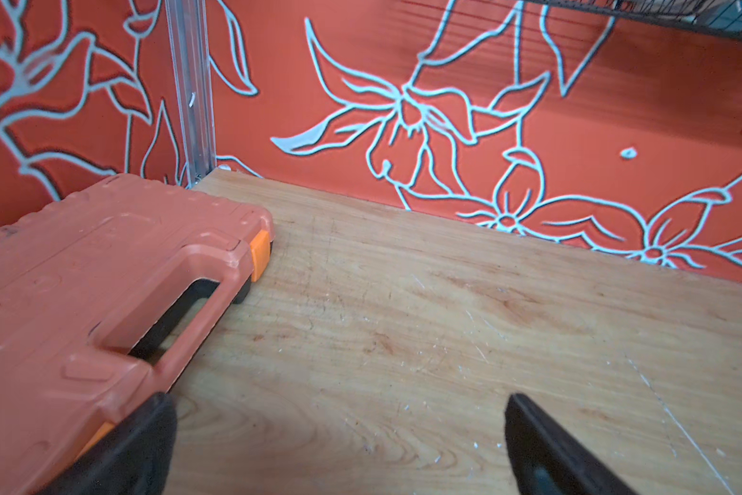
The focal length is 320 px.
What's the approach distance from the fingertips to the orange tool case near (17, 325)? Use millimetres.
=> 82 mm
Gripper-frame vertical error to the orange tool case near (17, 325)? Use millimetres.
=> Down by 46 mm
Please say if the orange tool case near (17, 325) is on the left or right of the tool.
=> Left
